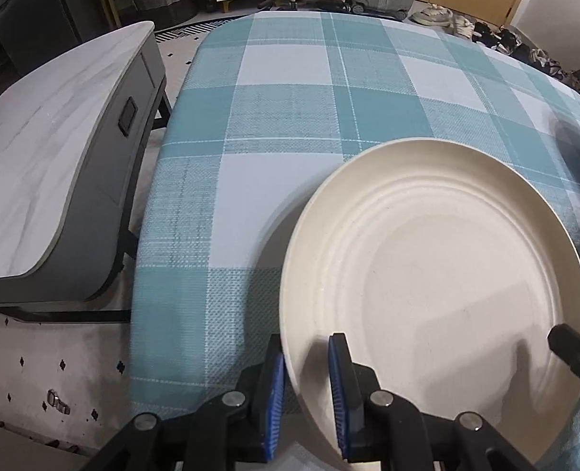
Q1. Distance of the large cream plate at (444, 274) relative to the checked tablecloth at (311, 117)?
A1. 13.3 centimeters

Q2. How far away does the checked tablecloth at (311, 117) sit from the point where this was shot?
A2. 19.1 centimeters

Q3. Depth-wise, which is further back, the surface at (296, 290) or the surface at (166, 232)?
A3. The surface at (166, 232)

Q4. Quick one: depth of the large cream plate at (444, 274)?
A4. 14.2 centimeters

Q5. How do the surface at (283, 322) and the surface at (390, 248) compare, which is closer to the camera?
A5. The surface at (283, 322)

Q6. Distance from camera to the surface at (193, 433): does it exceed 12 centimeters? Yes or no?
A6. No

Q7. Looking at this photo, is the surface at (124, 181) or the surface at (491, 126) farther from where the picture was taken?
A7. The surface at (124, 181)

